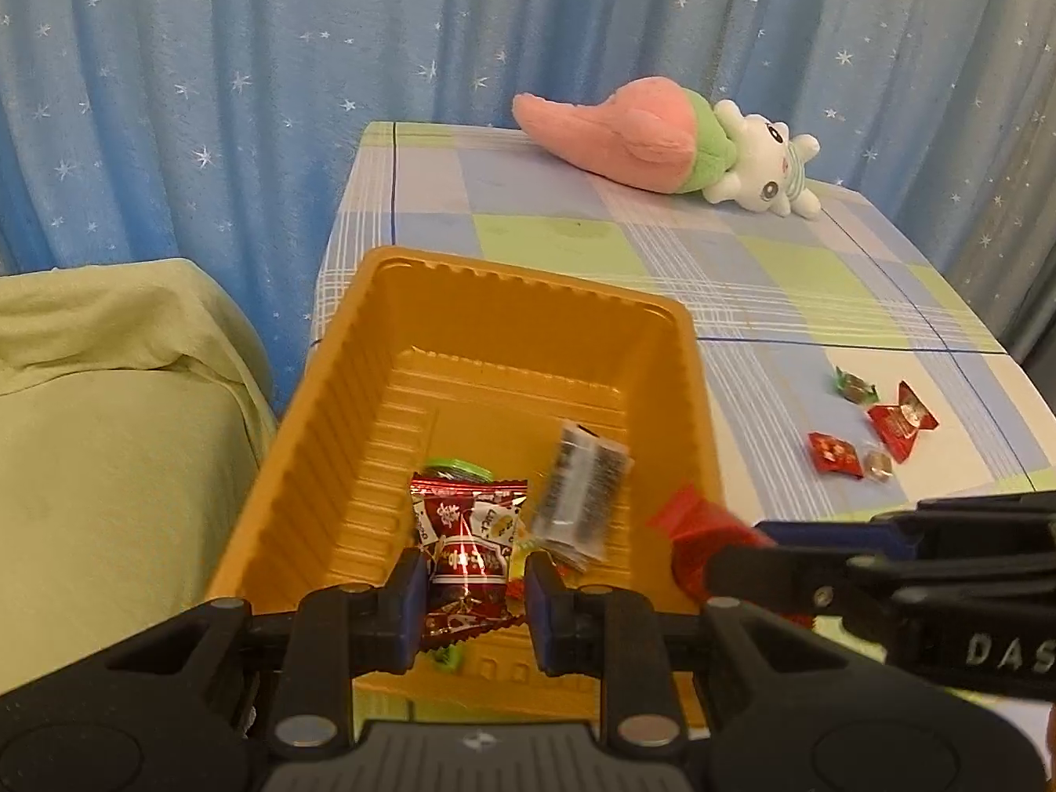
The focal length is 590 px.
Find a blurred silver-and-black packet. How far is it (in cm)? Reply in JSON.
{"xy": [584, 497], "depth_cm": 30.5}
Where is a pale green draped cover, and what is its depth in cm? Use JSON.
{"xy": [21, 434], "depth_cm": 69.7}
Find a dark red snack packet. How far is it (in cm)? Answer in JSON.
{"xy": [466, 561], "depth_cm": 15.4}
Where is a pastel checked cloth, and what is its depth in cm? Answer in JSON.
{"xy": [768, 277], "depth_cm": 53.0}
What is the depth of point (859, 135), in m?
0.737
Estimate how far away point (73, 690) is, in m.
0.058
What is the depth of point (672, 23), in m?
0.608
